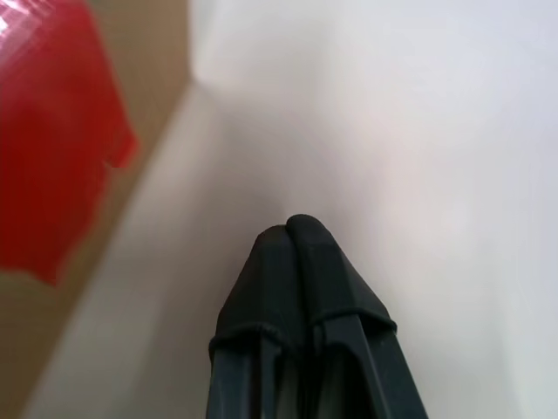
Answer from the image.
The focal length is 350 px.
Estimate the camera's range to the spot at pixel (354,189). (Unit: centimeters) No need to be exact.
Seen from the camera, the spot at pixel (354,189) lies at a depth of 12 cm.
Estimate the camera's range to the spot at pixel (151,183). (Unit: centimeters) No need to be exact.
Seen from the camera, the spot at pixel (151,183) lies at a depth of 10 cm.
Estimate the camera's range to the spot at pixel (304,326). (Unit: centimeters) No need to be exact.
Seen from the camera, the spot at pixel (304,326) lies at a depth of 6 cm.
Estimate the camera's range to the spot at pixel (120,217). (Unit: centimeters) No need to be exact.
Seen from the camera, the spot at pixel (120,217) lies at a depth of 9 cm.
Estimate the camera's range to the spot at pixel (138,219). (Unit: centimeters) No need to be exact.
Seen from the camera, the spot at pixel (138,219) lies at a depth of 10 cm.
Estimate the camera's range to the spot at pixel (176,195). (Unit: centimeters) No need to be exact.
Seen from the camera, the spot at pixel (176,195) lies at a depth of 11 cm.
